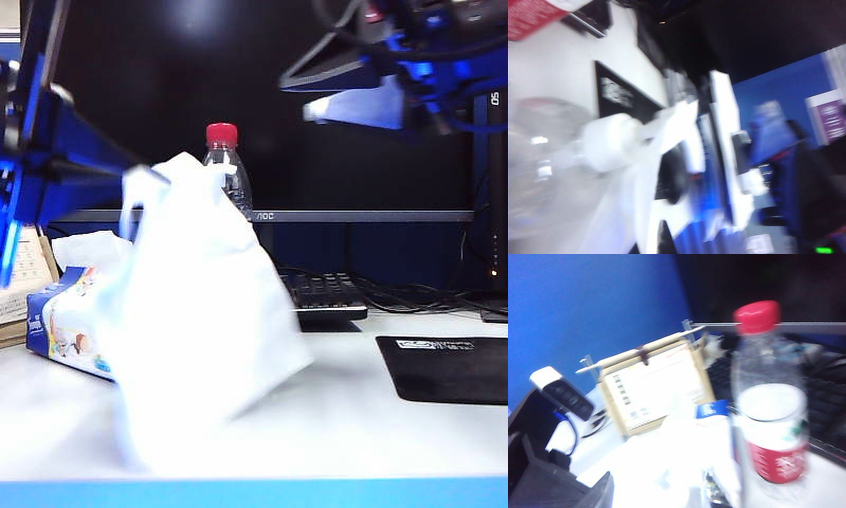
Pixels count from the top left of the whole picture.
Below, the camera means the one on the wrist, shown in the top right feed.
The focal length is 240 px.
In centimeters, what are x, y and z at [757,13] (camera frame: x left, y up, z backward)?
(-17.2, 25.7, -54.4)

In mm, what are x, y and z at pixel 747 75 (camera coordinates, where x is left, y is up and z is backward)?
(-205, 164, -752)

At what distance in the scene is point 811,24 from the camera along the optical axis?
59.2 centimetres

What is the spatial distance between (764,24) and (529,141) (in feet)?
1.93

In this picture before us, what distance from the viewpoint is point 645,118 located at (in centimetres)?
45.9

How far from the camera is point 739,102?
0.81m

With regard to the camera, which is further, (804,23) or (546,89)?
(804,23)

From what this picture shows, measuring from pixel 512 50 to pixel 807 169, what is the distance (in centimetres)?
28.0

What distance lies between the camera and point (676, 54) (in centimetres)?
63.8

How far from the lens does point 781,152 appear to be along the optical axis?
0.779 feet

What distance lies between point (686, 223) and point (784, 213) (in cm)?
33.5

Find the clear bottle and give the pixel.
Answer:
(534, 174)

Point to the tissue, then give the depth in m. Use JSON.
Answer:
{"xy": [672, 127], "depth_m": 0.120}

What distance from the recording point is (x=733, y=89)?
81.6 cm

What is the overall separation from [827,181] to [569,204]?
0.587 feet

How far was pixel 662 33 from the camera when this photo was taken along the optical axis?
57.0 cm

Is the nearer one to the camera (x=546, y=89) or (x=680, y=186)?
(x=546, y=89)

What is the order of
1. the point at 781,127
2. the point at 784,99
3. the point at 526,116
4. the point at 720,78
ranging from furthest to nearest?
the point at 784,99, the point at 720,78, the point at 781,127, the point at 526,116

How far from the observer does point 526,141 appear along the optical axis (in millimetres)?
125
